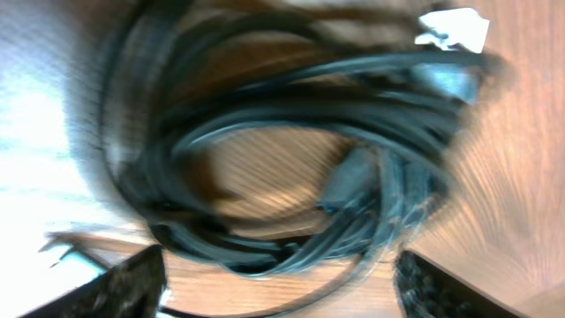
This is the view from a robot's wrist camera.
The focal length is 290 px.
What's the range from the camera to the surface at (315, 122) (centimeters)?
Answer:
About 9.2 cm.
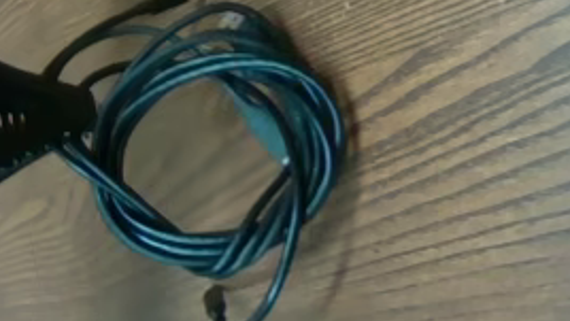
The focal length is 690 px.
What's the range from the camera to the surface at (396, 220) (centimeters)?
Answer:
About 29.4 cm.
